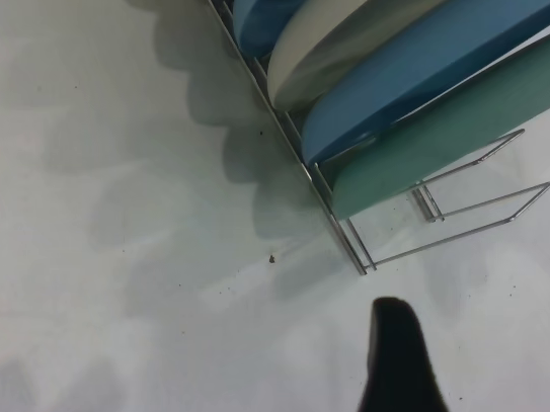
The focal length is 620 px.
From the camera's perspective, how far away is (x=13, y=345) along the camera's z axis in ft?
0.814

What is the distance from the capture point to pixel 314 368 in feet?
1.075

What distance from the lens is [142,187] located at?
29.8 cm

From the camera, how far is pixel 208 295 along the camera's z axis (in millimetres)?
303

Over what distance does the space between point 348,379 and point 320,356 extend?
22 millimetres

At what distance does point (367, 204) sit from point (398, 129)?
42 mm

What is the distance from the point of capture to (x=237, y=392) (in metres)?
0.298

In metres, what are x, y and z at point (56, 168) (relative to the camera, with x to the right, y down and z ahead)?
(-0.096, -0.017, 0.277)

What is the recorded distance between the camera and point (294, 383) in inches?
12.53

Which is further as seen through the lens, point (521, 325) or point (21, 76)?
point (521, 325)

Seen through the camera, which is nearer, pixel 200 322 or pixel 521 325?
pixel 200 322

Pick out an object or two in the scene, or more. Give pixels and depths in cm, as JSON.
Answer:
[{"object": "cream plate", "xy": [348, 22], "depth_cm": 24.8}]

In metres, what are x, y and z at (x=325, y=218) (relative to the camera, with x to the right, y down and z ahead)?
(0.030, 0.007, 0.360)

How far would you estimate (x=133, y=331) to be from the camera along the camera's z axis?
0.277 m

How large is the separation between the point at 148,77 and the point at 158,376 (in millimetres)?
146

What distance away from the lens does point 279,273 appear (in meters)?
0.330

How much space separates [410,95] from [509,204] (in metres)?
0.262
